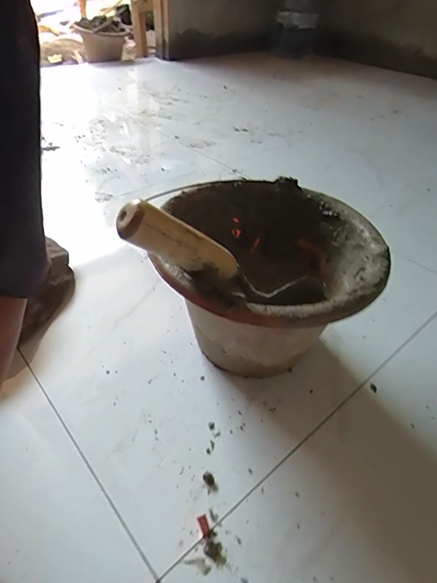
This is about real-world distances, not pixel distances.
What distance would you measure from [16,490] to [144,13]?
243.8cm

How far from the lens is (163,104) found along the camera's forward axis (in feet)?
4.532

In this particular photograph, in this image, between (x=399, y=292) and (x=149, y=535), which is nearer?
(x=149, y=535)

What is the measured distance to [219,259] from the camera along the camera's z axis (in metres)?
0.336

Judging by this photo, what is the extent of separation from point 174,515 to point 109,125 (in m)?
1.079

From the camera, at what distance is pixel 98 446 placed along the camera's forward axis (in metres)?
0.388

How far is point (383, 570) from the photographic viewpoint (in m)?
0.319

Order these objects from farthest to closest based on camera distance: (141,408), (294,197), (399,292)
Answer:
(399,292), (294,197), (141,408)

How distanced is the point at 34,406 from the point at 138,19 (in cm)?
240.0

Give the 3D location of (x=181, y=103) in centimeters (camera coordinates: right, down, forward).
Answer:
(-13.8, -70.2, 140.2)

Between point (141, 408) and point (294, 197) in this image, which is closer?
point (141, 408)

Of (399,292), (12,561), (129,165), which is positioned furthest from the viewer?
(129,165)

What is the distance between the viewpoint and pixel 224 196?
1.635ft

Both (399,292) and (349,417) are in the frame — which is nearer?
(349,417)

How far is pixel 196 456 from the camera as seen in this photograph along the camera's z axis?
383 millimetres

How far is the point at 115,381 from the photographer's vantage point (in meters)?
0.448

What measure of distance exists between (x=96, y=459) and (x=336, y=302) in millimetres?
281

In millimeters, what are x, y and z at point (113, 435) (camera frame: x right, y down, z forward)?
(-111, 153, 398)

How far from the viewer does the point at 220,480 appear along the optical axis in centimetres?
36.6

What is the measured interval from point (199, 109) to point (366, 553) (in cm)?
141.5

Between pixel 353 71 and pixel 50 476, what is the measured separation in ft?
7.528

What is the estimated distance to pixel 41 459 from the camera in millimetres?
374

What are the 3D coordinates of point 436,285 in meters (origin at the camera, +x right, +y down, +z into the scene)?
(0.362, -0.009, 0.624)
